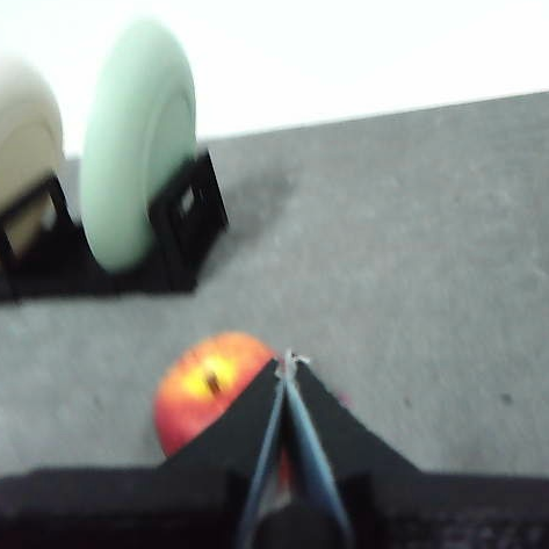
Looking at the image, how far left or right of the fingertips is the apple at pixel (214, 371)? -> With respect to the gripper tips, the lateral displacement of the apple at pixel (214, 371) is 3.7 cm left.
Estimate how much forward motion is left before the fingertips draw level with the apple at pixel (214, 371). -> Along where the gripper points, the separation between its tips and the apple at pixel (214, 371) is 10.1 cm.
